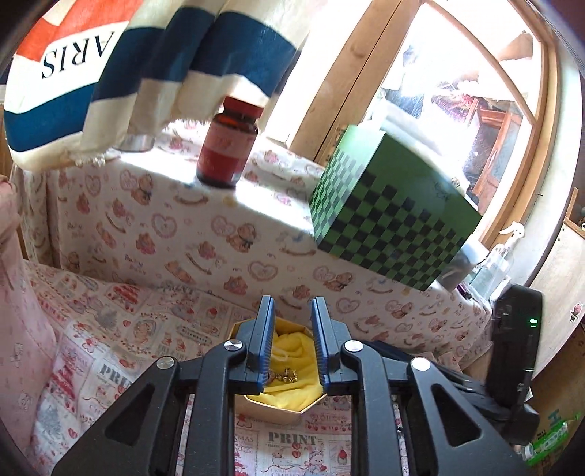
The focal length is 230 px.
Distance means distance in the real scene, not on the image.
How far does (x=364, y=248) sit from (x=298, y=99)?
27.9cm

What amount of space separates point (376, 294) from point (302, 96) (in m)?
0.339

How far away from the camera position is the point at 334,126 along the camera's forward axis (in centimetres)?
33.4

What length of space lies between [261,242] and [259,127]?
0.147m

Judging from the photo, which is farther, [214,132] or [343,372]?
[214,132]

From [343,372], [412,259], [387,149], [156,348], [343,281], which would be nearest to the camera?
[343,372]

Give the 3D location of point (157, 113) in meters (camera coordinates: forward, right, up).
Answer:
(0.132, -0.106, 0.104)

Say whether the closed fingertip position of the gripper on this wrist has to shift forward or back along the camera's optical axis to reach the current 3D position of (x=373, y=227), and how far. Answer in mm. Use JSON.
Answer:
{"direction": "forward", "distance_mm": 86}

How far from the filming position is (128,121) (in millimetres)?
131

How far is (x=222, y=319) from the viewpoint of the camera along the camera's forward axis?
27.4cm

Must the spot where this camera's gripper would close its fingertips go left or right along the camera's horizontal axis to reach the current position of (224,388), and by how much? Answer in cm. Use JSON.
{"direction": "left", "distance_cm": 1.9}

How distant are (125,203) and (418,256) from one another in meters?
0.363

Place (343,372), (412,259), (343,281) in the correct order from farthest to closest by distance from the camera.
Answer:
(343,281), (412,259), (343,372)

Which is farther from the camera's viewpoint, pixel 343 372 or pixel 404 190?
pixel 404 190

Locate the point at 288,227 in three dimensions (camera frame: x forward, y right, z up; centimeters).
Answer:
(24.7, -0.3, 1.9)

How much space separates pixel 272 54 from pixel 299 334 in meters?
0.309

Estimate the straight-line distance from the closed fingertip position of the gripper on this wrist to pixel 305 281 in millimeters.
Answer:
155

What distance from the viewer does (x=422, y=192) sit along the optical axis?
193 millimetres

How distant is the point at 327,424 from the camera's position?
0.646 ft

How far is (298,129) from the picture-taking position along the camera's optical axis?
33.6 cm

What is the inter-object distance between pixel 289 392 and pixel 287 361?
3.9 cm

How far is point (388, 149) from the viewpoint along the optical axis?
17.3cm

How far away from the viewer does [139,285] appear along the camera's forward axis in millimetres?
284

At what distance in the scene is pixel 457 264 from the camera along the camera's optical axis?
0.314 meters

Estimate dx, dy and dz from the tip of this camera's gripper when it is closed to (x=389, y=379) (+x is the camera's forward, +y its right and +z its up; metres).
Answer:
(-0.071, 0.033, -0.010)

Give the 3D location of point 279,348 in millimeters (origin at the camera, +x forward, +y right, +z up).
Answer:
(241, -14, -120)
